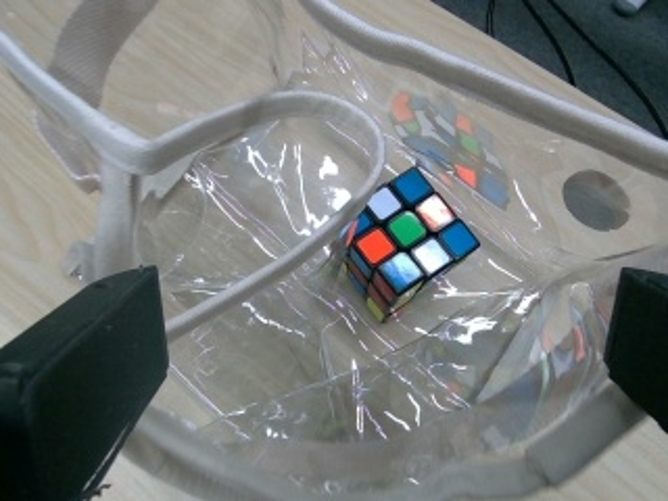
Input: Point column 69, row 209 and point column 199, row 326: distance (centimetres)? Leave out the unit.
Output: 11.9
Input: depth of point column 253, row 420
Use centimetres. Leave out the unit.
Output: 24.8
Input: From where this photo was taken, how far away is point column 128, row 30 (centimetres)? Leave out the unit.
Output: 19.6
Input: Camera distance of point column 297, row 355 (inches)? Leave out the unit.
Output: 10.3
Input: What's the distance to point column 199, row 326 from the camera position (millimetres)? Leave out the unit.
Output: 266
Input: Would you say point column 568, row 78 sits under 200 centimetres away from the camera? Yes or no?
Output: yes
